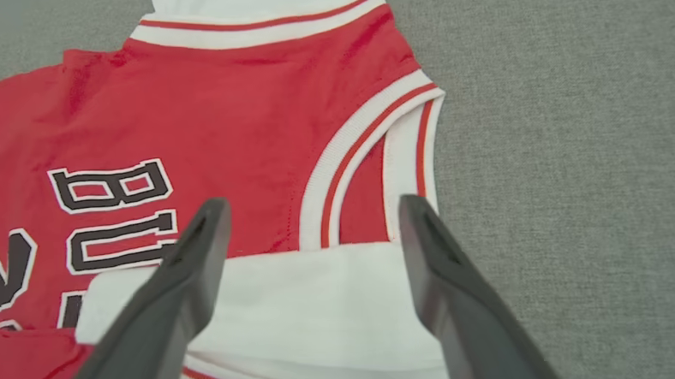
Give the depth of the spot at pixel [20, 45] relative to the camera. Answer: I'd say 29.3 centimeters.
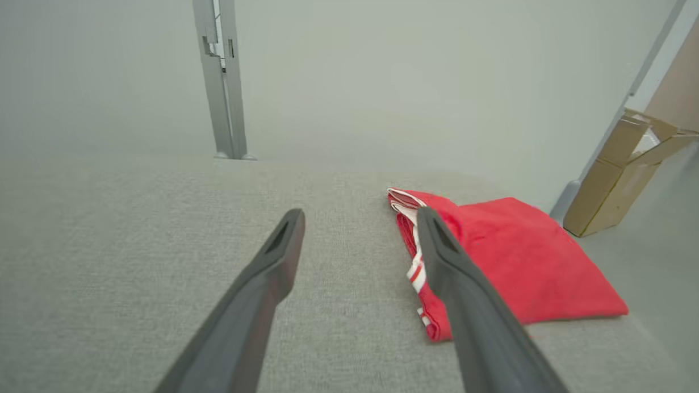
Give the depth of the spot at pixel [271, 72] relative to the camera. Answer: I'd say 62.4 centimeters.
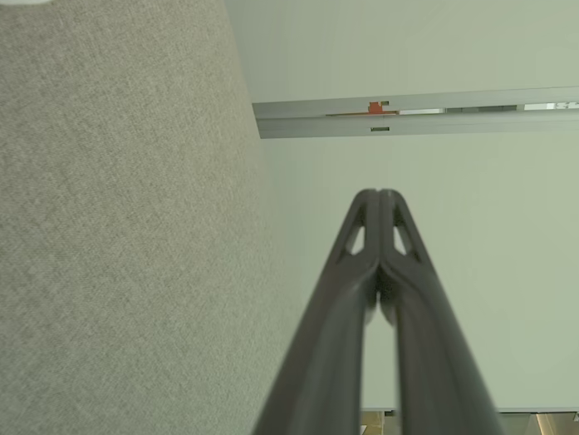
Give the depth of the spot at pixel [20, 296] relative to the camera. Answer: I'd say 18.1 centimeters.
